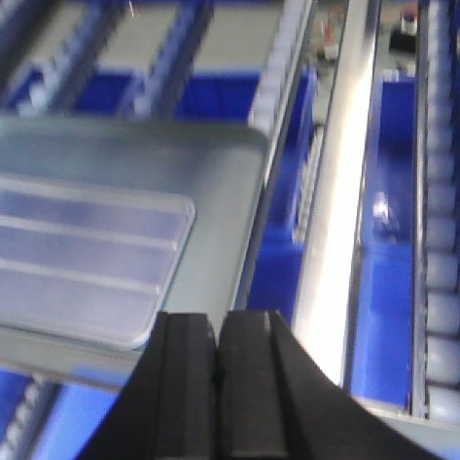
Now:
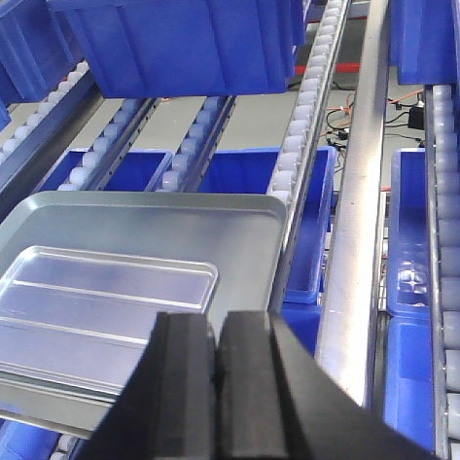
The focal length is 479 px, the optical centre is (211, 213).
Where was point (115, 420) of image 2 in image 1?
on the gripper
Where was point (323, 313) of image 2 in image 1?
[305, 253]
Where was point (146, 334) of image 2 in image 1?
[119, 274]
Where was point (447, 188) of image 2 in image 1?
[439, 120]
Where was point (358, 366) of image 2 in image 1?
[339, 310]
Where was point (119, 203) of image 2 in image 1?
[87, 131]
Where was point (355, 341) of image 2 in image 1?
[337, 285]
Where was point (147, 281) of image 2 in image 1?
[119, 218]
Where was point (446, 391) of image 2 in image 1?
[426, 335]
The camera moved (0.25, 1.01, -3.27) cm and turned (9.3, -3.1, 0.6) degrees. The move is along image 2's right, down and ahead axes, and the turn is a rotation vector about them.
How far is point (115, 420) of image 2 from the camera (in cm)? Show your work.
Match in image 1: it moves with the camera, so can't triangulate
Depth by eye ≈ 7.6 cm
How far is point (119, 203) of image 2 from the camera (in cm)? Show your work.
Match in image 1: (87, 131)
Lens distortion: small
Corrected for the turn = (87, 131) rotated by (-9.3, 3.1, -0.6) degrees = (115, 211)
Shift in y = 211 - 203 = 8 px, too small to triangulate
Depth by eye ≈ 59.1 cm
